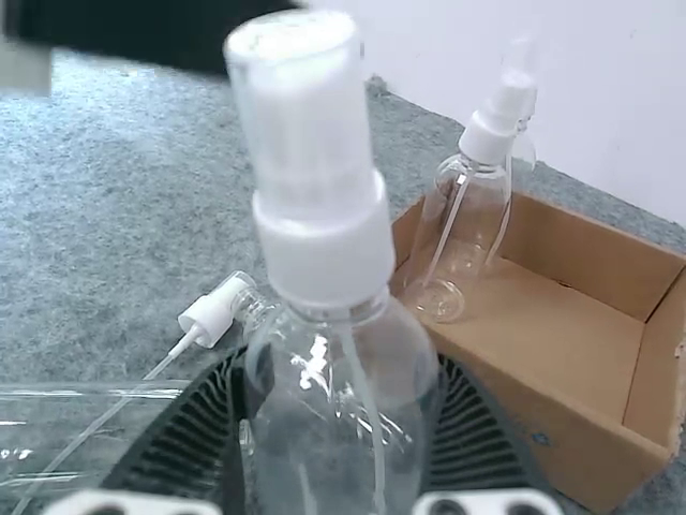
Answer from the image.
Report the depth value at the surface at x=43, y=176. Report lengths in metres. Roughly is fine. About 0.34 metres.
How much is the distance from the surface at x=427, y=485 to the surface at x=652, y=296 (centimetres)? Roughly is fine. About 27 centimetres.
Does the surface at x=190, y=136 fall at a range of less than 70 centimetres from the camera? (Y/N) Y.
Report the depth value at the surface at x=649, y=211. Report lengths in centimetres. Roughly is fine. About 41 centimetres.
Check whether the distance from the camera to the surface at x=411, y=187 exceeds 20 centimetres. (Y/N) Y.
